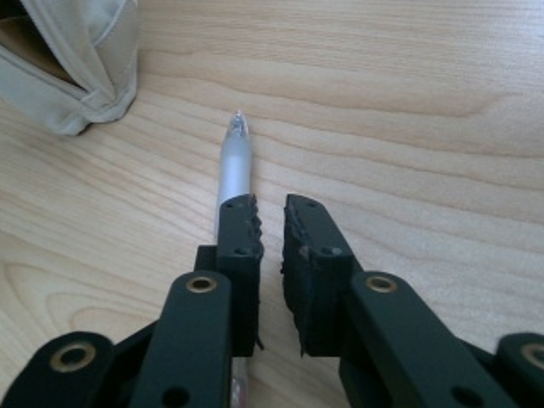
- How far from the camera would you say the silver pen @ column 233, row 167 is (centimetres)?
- Looks like 12.3 cm.
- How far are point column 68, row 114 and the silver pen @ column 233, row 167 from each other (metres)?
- Just about 0.096 m.
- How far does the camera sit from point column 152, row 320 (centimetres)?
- Point column 152, row 320 sits about 11.5 cm away.
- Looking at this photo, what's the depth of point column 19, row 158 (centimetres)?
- I'd say 17.7 cm.
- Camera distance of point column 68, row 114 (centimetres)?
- That's 16.4 cm.
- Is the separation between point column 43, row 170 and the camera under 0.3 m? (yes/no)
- yes
